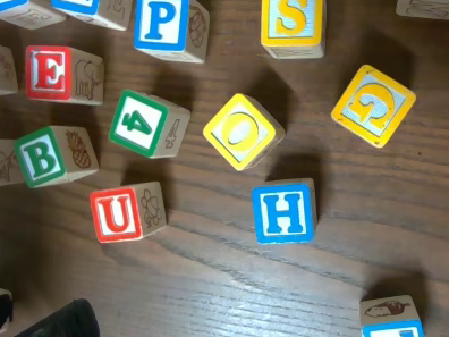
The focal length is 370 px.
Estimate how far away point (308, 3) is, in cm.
17.6
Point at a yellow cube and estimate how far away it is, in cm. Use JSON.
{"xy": [377, 101], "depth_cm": 17.5}
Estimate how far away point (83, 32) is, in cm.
23.5
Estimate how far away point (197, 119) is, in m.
0.226
